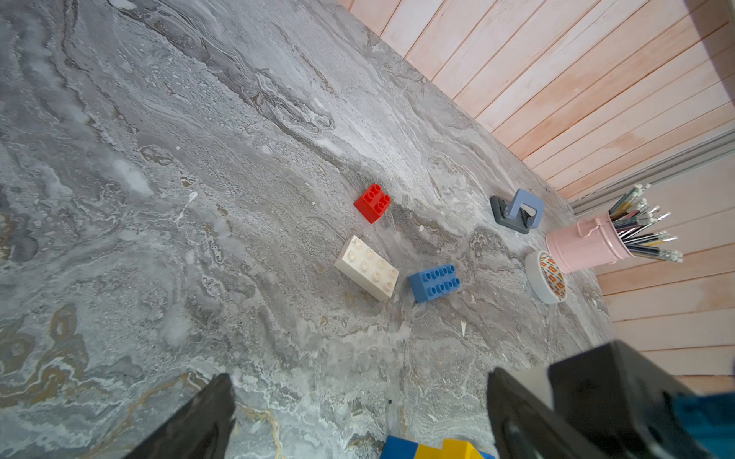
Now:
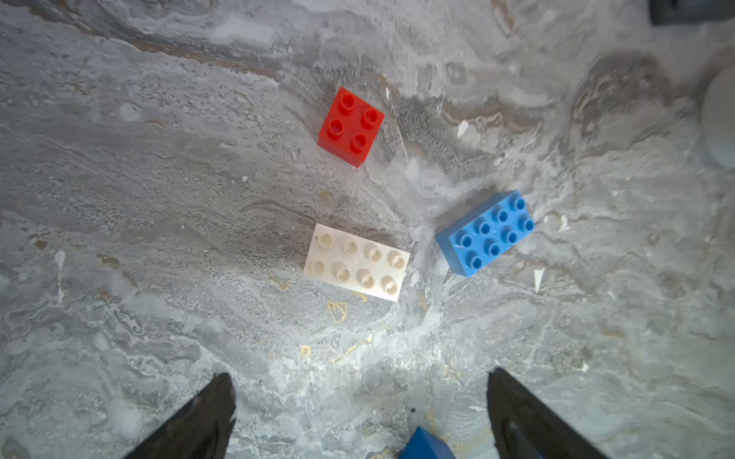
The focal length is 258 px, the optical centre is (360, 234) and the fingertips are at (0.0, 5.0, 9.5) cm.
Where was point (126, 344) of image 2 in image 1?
[206, 265]
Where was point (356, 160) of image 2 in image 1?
[375, 216]
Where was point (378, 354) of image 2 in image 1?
[370, 343]
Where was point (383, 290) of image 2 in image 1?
[385, 289]
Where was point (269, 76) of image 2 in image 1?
[336, 166]
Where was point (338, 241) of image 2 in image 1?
[365, 249]
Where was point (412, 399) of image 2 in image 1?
[390, 391]
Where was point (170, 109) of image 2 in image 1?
[286, 157]
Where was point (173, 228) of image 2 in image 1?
[267, 210]
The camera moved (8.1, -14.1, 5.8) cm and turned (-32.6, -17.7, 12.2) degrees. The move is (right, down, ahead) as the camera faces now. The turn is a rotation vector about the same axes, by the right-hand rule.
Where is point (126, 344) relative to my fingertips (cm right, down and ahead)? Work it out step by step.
In image 1: (206, 265)
Lens distortion: small
Corrected for the turn = (206, 265) rotated by (32.6, 17.7, -12.2) degrees = (288, 139)
Disparity in y = 139 − 344 = -205 px
Pixels from centre = 139 − 234 = -95 px
Depth = (focal length × move down − pixels from centre × move ahead) ÷ disparity = (258 × (-14.1) − (-95) × 5.8) ÷ (-205) = (-3637.8 − (-551)) ÷ (-205) = -3086.8 ÷ (-205) = 15.1 cm
Right of the camera ≈ -13.8 cm
Down from the camera ≈ 6.0 cm
Offset = (right, down, depth) − fingertips = (-13.8, 6.0, 15.1) − (0.0, 5.0, 9.5) = (-13.8, 1.0, 5.6) cm
Would the fingertips close on that exact spot? no
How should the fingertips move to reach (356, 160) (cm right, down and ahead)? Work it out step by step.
In image 1: (375, 216)
Lens distortion: small
Corrected for the turn = (375, 216) rotated by (32.6, 17.7, -12.2) degrees = (451, 18)
Disparity in y = 18 − 160 = -142 px
Pixels from centre = 18 − 234 = -216 px
Depth = (focal length × move down − pixels from centre × move ahead) ÷ disparity = (258 × (-14.1) − (-216) × 5.8) ÷ (-142) = (-3637.8 − (-1252.8)) ÷ (-142) = -2385 ÷ (-142) = 16.8 cm
Right of the camera ≈ -0.3 cm
Down from the camera ≈ -4.6 cm
Offset = (right, down, depth) − fingertips = (-0.3, -4.6, 16.8) − (0.0, 5.0, 9.5) = (-0.3, -9.6, 7.3) cm
Would the fingertips close on that exact spot? no
